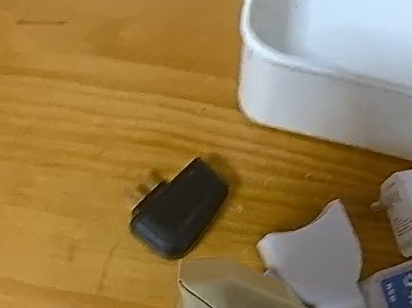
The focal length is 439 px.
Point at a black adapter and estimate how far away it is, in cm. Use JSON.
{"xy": [180, 208], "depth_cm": 25.2}
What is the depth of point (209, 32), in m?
0.323
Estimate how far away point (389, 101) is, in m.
0.232
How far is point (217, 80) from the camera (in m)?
0.309
